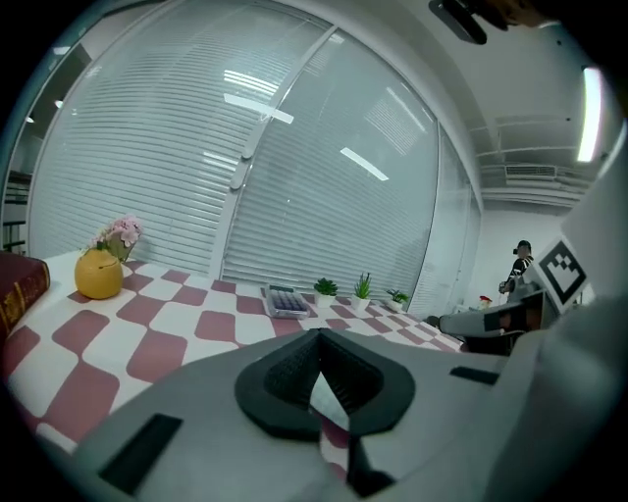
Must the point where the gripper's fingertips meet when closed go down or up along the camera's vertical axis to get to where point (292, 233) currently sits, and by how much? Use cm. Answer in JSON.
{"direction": "up", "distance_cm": 11.7}

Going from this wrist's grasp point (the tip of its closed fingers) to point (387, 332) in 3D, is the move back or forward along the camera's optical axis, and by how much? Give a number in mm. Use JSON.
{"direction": "forward", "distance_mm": 254}

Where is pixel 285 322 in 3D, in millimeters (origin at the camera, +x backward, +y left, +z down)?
(-298, 67, 149)

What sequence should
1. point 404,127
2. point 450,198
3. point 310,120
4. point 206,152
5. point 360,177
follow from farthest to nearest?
point 450,198
point 404,127
point 360,177
point 310,120
point 206,152

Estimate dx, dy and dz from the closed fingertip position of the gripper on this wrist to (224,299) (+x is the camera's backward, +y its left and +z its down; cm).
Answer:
(-18.7, 21.6, 5.3)

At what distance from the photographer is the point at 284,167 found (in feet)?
1.433

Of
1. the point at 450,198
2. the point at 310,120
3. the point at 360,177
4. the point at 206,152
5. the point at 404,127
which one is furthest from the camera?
the point at 450,198

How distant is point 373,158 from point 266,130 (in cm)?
45.5

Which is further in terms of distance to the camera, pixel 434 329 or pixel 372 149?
pixel 372 149

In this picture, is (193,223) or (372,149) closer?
(193,223)

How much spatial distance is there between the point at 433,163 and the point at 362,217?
810 millimetres

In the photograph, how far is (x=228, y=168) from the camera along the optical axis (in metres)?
0.363

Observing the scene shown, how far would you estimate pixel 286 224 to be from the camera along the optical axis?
47.7cm

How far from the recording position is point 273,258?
19.04 inches

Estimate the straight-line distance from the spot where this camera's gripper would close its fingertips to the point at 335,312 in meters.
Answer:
0.341

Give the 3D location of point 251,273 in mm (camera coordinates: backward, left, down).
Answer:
(-462, 212, 67)

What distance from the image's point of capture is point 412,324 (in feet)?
1.532

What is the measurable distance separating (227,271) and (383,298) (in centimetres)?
72.7

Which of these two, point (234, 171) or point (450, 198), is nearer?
point (234, 171)

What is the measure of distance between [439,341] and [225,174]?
83.3 cm

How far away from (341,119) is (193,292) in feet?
2.527

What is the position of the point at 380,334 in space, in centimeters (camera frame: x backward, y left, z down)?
(-34.4, -16.8, 21.7)

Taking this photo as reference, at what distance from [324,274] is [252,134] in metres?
0.538

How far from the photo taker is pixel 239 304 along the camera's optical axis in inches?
11.98

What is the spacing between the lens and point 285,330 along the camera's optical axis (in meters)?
0.267

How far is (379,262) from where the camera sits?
26.77 inches

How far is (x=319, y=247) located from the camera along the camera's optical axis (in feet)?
1.778
